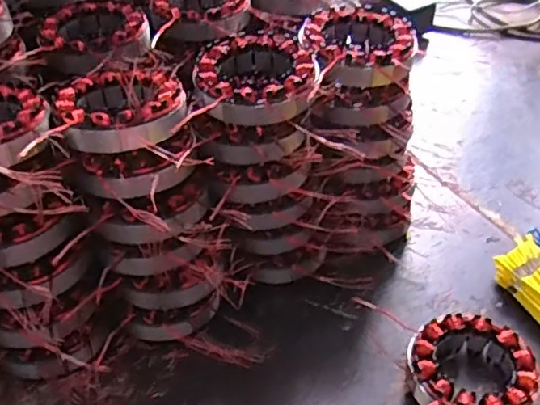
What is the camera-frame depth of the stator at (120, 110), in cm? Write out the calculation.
Edge pixels: (62, 126), (185, 92)
Actual size across the view ≈ 8.6 cm
Apparent size = √((185 - 62)² + (126 - 92)²) = 128 px
Focal length ≈ 600 px
Depth = focal length × actual size / apparent size = 600 × 8.6 / 128 = 40.3 cm
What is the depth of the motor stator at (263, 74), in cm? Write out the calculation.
Edge pixels: (192, 79), (316, 79)
Actual size across the view ≈ 8.9 cm
Apparent size = 316 - 192 = 124 px
Depth = focal length × actual size / apparent size = 600 × 8.9 / 124 = 43.1 cm
